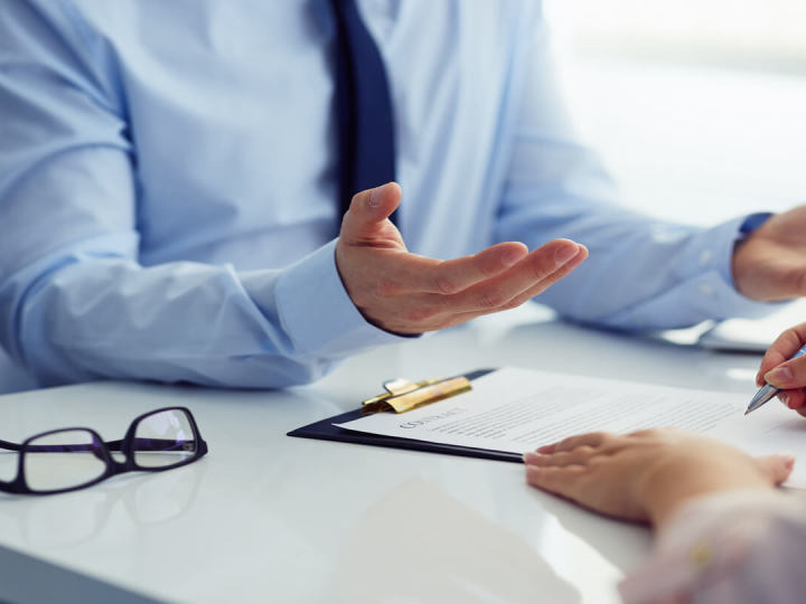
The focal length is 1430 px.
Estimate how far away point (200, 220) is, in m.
1.170
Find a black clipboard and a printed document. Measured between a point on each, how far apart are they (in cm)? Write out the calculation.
Black clipboard: pixel (393, 441), depth ≈ 80.7 cm
Printed document: pixel (616, 412), depth ≈ 85.4 cm
Difference in the image plane ≈ 13.2 cm
Depth difference = 85.4 - 80.7 = 4.7 cm
Total distance = sqrt(difference in the image plane^2 + depth difference^2) = sqrt(13.2^2 + 4.7^2) = 14.0 cm
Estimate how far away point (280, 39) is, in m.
1.201
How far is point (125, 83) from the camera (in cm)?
111.4
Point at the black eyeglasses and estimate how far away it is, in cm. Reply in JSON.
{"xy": [80, 452], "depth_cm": 77.5}
